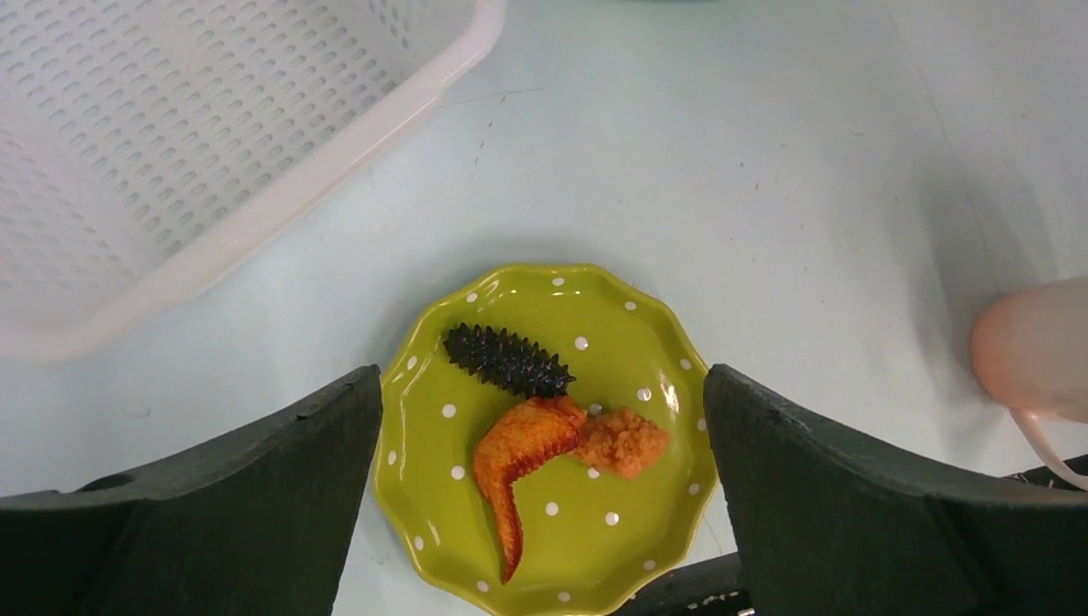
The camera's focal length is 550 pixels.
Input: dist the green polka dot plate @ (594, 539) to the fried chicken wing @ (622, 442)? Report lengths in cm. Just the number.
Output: 6.7
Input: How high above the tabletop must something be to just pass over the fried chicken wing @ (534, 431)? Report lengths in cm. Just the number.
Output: 4.9
